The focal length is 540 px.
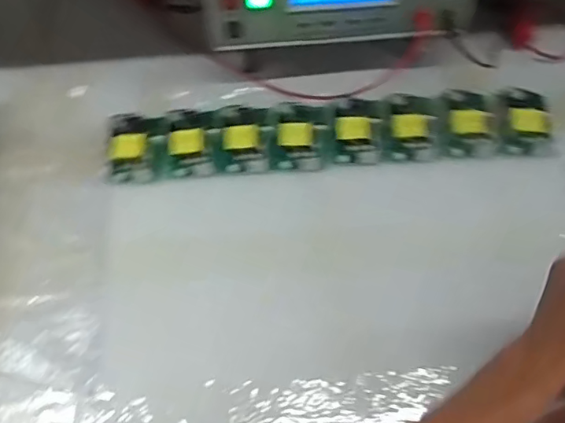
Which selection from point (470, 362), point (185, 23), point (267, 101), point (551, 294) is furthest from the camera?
point (185, 23)

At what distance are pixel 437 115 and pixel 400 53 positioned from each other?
91mm

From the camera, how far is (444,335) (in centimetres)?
54.8

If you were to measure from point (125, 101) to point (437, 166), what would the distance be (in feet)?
1.174

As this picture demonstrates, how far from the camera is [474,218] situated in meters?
0.559

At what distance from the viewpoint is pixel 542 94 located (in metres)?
0.614

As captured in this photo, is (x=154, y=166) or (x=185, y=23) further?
(x=185, y=23)

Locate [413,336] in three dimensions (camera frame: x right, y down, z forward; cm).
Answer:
(13.3, 12.7, 55.3)

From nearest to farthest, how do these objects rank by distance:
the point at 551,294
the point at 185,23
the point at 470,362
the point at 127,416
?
the point at 551,294, the point at 127,416, the point at 470,362, the point at 185,23

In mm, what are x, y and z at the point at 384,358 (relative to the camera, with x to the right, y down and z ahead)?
(104, 149, 554)

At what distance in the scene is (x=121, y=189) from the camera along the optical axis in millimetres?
577

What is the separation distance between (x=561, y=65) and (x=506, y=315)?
30.5 centimetres

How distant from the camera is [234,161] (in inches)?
22.80

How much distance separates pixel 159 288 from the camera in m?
0.560

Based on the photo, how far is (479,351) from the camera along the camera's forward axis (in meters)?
0.538

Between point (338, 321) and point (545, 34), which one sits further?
point (545, 34)

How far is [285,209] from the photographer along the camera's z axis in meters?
0.572

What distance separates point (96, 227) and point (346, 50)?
33.4 cm

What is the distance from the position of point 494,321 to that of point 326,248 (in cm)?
18.1

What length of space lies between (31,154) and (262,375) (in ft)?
1.162

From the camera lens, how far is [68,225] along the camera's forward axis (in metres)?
0.572

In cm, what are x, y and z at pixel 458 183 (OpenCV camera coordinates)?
(18.4, -2.9, 57.0)

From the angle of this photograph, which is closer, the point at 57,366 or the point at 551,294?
the point at 551,294
